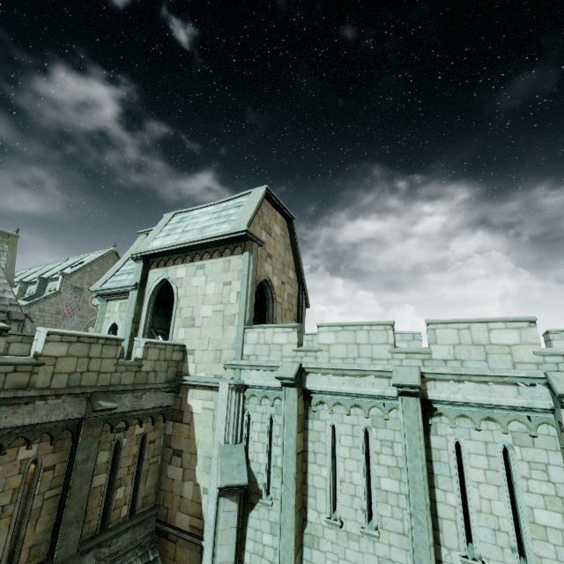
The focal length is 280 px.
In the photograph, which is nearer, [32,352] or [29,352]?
[32,352]

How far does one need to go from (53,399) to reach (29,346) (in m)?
3.79

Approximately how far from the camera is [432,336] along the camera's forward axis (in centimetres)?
773

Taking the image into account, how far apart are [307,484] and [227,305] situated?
6.51 meters

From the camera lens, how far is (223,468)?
8.70 meters

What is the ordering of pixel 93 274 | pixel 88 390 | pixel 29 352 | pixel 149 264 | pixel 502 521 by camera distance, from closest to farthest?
pixel 502 521, pixel 88 390, pixel 29 352, pixel 149 264, pixel 93 274

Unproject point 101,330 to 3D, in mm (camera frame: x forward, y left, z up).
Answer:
(14508, 9271, -2516)

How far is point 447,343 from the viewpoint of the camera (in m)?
7.53

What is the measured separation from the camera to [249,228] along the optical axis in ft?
36.6

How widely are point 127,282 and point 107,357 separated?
627 cm

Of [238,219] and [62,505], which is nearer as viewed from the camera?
[62,505]

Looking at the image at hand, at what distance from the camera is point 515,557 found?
20.0 feet

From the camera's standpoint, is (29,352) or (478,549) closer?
(478,549)

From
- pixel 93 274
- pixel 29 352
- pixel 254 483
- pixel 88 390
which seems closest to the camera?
pixel 88 390

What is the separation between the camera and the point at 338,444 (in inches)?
325

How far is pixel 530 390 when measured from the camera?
654 cm

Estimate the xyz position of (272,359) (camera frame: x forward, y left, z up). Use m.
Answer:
(9.73, 0.32, -2.66)

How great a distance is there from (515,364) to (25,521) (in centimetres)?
1252

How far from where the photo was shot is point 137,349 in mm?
10117

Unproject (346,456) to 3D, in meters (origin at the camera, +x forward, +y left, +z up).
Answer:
(8.09, -1.86, -5.02)

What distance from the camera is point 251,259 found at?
11.4 metres

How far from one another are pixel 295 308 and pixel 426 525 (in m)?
10.3

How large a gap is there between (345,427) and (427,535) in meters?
2.79
